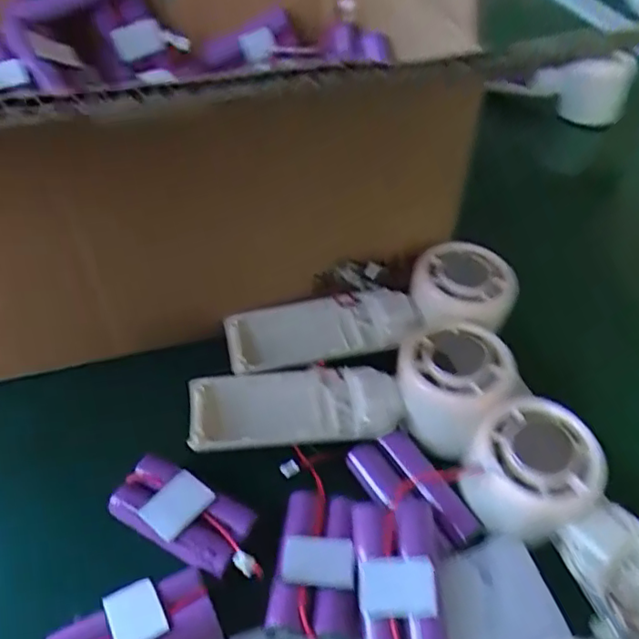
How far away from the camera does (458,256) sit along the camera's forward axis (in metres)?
0.349

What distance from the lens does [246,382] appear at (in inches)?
12.66

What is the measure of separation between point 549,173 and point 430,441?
43.8cm

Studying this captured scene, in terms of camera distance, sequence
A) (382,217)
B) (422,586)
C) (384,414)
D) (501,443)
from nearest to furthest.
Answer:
(422,586), (501,443), (384,414), (382,217)

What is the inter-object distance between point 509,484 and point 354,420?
0.274 feet

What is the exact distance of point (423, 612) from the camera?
0.237 m

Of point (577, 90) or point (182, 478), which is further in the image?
point (577, 90)

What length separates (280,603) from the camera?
246mm

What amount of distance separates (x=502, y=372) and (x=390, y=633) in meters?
0.132

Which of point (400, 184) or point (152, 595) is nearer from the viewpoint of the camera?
point (152, 595)

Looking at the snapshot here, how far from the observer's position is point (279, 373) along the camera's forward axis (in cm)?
32.7

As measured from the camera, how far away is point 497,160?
0.608m

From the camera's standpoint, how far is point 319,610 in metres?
0.241

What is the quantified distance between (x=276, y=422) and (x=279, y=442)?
11 millimetres

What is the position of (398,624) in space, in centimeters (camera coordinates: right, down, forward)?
(3.2, 12.4, 23.6)

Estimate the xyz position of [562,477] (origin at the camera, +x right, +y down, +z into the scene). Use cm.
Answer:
(10.6, 6.9, 25.6)

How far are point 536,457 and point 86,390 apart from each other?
252mm

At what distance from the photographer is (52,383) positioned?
1.137ft

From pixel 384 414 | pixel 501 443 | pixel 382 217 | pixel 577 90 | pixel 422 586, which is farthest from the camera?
pixel 577 90

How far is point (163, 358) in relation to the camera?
356mm

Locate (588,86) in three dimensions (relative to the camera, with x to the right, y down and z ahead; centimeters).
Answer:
(25.7, -22.3, 56.8)

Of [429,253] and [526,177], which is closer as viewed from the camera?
[429,253]

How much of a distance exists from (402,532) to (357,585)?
3.0cm
